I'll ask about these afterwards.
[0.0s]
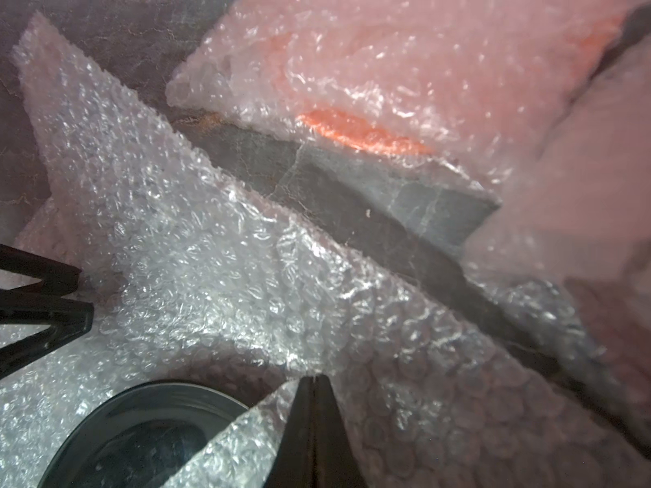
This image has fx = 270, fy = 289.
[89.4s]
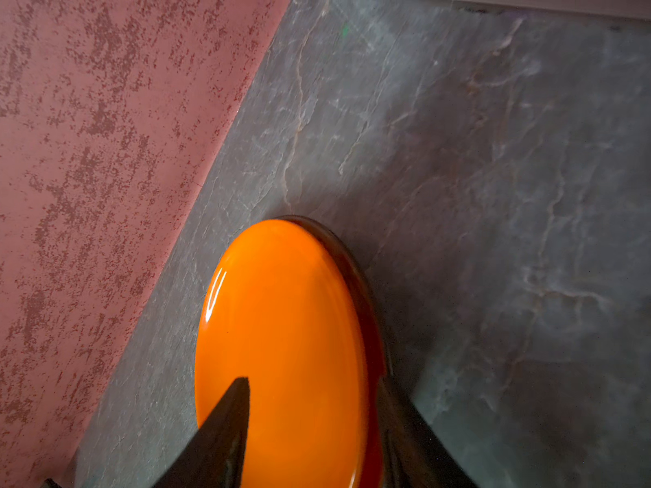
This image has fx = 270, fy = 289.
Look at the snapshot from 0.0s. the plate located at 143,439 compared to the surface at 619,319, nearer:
the surface at 619,319
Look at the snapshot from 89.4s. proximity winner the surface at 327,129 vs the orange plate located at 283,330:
the orange plate located at 283,330
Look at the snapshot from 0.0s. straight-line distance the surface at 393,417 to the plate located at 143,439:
110 mm
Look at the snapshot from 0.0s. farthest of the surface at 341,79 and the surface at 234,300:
the surface at 234,300
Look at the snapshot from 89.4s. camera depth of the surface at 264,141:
256 mm
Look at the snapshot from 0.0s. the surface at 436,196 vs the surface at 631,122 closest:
the surface at 631,122
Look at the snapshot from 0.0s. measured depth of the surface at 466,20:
96 mm
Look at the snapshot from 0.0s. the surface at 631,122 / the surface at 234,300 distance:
152 mm
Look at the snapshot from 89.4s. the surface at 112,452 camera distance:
380 mm
